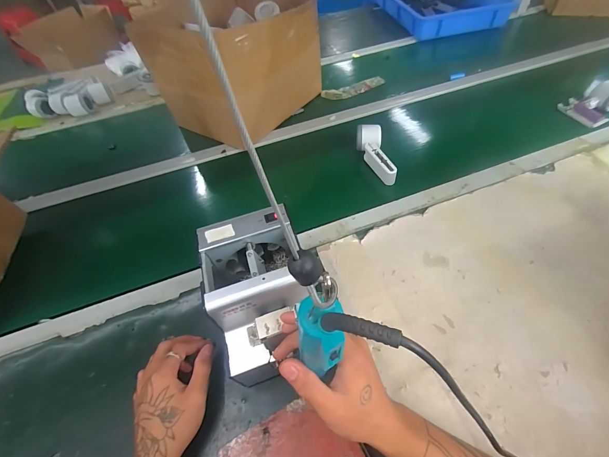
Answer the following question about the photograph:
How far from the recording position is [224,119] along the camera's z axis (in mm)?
693

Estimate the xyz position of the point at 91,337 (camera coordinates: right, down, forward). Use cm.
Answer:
(-32.6, 16.5, 47.6)

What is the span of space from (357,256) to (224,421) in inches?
12.02

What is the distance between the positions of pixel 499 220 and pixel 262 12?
684 mm

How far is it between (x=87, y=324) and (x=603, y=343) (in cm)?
76.6

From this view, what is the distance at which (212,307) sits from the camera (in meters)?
0.338

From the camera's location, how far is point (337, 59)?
100.8 centimetres

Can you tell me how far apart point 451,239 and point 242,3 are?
83.9cm

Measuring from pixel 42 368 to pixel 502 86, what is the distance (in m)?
1.814

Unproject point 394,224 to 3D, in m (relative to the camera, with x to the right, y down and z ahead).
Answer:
(0.170, -0.009, 0.542)

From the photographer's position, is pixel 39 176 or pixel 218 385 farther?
pixel 39 176

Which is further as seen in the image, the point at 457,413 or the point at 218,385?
the point at 218,385

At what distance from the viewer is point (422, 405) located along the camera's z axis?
0.376m

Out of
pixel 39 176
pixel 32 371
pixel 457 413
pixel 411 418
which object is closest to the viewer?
pixel 411 418

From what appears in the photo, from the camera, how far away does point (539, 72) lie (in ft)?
4.069

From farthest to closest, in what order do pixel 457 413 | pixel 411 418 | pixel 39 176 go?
1. pixel 39 176
2. pixel 457 413
3. pixel 411 418

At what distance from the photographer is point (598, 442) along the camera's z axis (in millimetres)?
332

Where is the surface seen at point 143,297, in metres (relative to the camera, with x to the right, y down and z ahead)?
(-0.269, 0.115, 0.515)

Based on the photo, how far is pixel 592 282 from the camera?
447 mm

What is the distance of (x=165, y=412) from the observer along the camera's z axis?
1.164ft

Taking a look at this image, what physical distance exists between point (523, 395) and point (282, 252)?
37.0 cm

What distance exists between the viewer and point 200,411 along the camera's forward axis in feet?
1.238
